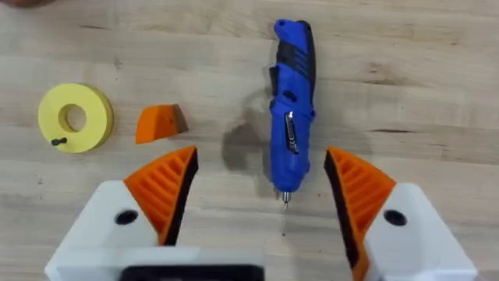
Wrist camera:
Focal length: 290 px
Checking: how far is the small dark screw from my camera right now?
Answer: 353 millimetres
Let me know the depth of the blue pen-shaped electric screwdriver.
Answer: 329 millimetres
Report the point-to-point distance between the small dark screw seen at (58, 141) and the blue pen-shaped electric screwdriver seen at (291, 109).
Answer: 289 millimetres
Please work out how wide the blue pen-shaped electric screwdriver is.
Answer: 52 millimetres
